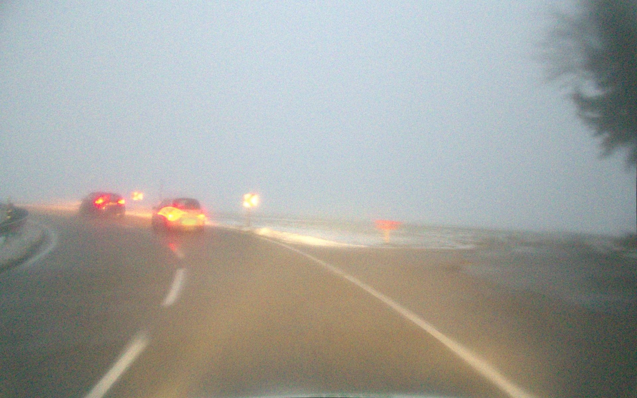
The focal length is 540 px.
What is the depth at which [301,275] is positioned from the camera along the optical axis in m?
11.1

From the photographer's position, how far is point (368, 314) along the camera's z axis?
733 centimetres

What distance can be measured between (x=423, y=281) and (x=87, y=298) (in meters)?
5.88

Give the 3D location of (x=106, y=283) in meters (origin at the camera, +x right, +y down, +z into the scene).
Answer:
(-4.12, 1.59, 10.14)

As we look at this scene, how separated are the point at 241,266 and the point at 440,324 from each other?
22.1 feet

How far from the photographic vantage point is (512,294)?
9014mm

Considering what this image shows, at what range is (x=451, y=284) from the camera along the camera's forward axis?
32.3 feet

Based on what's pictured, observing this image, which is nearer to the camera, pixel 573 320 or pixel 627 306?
pixel 573 320

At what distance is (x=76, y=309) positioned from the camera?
25.6ft

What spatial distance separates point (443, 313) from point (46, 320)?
17.4ft

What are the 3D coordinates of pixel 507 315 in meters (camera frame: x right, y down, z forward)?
(2.57, 1.59, 7.48)

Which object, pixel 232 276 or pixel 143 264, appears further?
pixel 143 264

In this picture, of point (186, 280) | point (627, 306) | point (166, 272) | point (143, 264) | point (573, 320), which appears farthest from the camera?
point (143, 264)

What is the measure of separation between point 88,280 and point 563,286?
9070mm

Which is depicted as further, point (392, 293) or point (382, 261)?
point (382, 261)

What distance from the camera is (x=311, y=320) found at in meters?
7.07

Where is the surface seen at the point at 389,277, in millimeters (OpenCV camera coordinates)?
(1326, 1560, 10800)

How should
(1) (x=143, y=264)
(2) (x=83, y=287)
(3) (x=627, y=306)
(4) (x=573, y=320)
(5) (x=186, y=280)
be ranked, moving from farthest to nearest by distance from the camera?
1. (1) (x=143, y=264)
2. (5) (x=186, y=280)
3. (2) (x=83, y=287)
4. (3) (x=627, y=306)
5. (4) (x=573, y=320)

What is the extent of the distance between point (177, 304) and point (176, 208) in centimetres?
1365

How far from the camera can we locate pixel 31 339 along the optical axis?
19.9 feet

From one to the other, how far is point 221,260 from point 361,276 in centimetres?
407

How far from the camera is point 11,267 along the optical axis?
474 inches

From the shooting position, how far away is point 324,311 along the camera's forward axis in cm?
762
